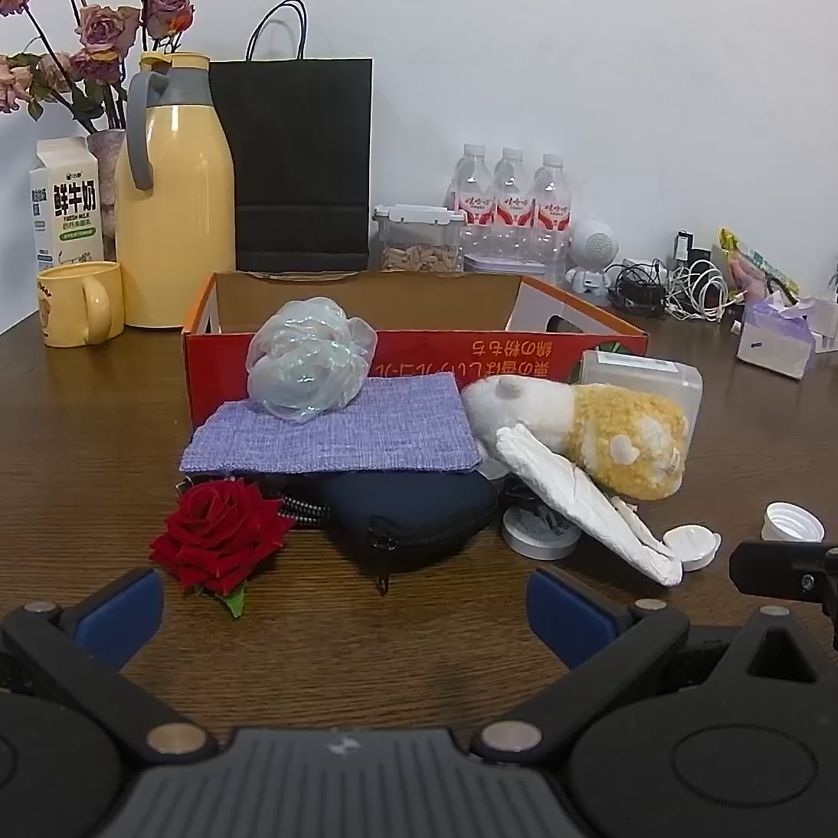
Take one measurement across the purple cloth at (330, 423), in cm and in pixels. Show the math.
True size ≈ 14.0 cm
Edges: (202, 426), (467, 421)
Apparent size = √((467 − 202)² + (426 − 421)²) = 265 px
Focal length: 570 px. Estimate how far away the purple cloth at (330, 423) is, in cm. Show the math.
Distance = focal length × true size / apparent size = 570 × 14.0 / 265 = 30.1 cm
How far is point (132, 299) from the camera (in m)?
0.597
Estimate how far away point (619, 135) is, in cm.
77.5
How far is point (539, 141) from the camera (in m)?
0.779
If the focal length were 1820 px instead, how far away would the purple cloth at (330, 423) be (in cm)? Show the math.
Distance = focal length × true size / apparent size = 1820 × 14.0 / 265 = 96.2 cm
